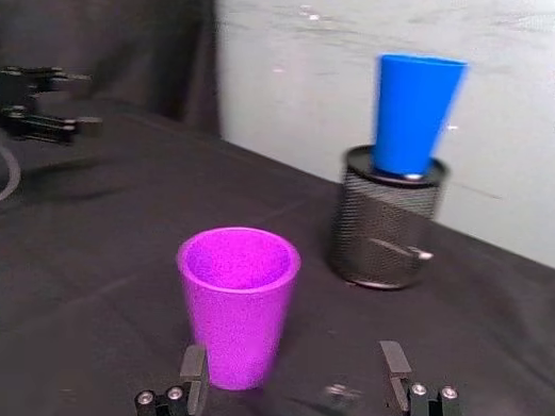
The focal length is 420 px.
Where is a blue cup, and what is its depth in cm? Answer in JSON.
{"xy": [414, 113], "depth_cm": 29.2}
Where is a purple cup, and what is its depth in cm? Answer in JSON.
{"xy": [239, 304], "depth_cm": 20.5}
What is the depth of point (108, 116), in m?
0.746
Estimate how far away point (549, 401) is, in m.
0.254
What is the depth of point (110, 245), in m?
0.379
